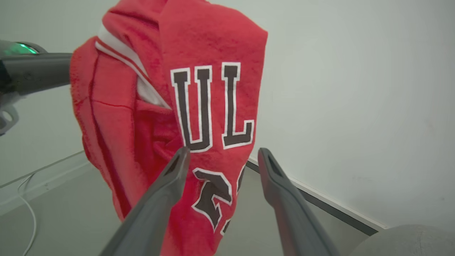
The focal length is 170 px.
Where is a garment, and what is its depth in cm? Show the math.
Location: (165, 98)
Opposite edges: (75, 115), (254, 136)
Size in the image = sqrt((254 - 75)**2 + (136 - 115)**2) = 180 px
Physical size ~ 12.0 cm
Distance from the camera = focal length * physical size / size in the image = 170 * 12.0 / 180 = 11.3 cm
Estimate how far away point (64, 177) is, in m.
0.724
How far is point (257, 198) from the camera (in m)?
0.701
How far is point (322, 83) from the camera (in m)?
0.507
